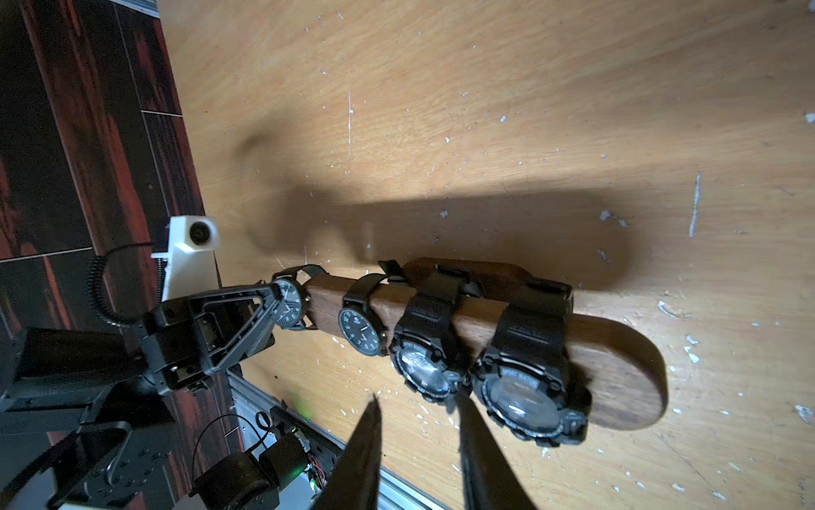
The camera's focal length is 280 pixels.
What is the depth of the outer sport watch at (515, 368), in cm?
12.7
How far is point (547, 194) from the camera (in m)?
0.198
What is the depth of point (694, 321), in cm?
16.6
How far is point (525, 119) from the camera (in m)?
0.196
